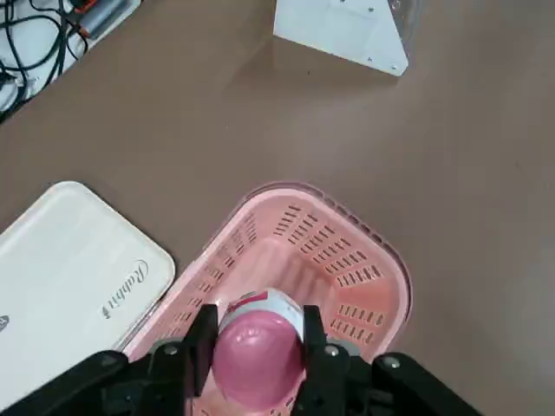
The vector from the point at column 367, row 120 to the basket located at column 346, row 260 has a length of 27 centimeters.
The z-distance from the camera to the basket located at column 346, row 260 is 40 centimeters.
The cap located at column 257, row 362 is at a depth of 14 centimeters.
The distance from the camera to the point at column 93, row 178 is 49 centimeters.
Of the point at column 150, row 298 and the point at column 367, row 120, the one sitting further away is the point at column 367, row 120.
Measured from the camera, the point at column 492, row 348 is 49 centimeters away.
Measured in 3D, the distance from the point at column 529, row 312 to the cap located at column 257, row 362 is 55 centimeters.
